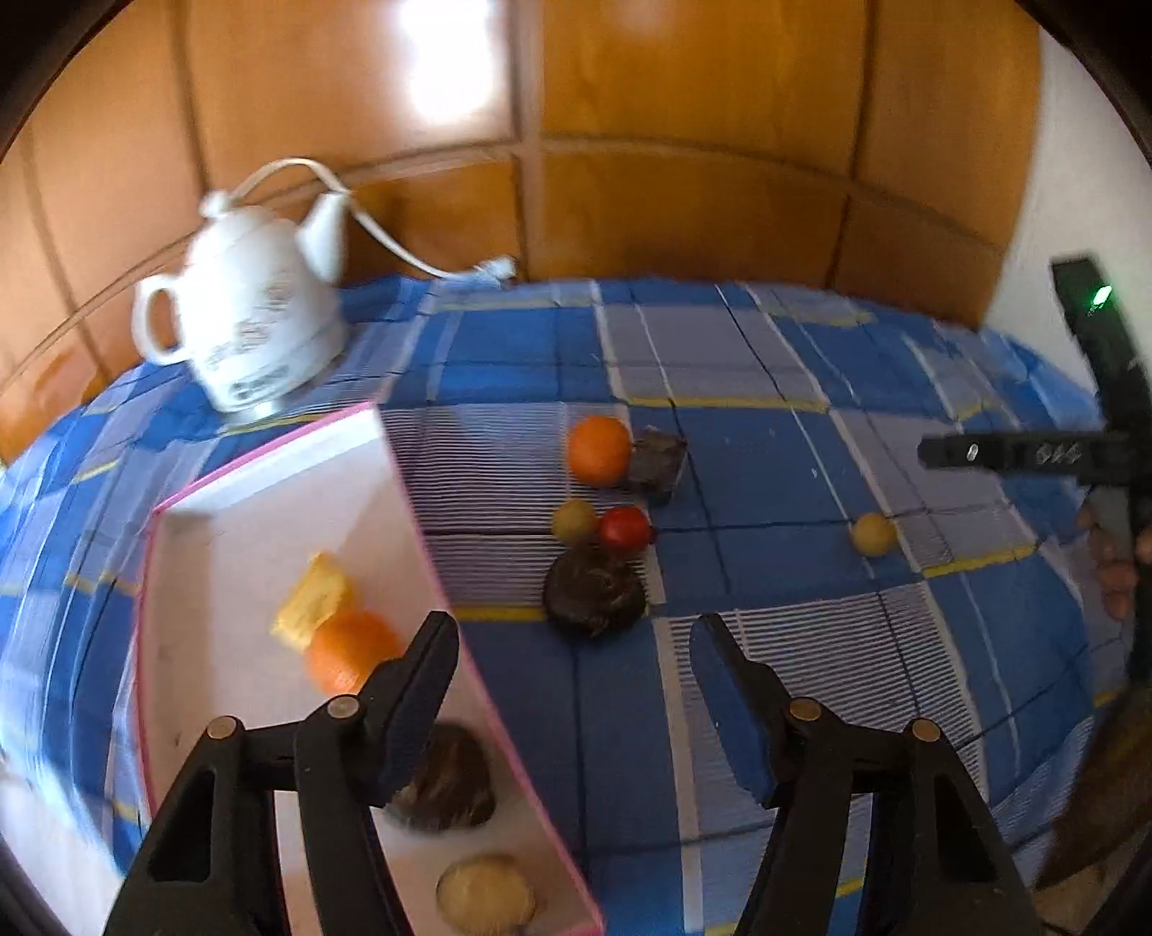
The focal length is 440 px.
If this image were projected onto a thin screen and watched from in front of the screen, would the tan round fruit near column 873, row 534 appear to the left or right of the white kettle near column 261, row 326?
right
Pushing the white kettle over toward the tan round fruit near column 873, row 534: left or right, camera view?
right
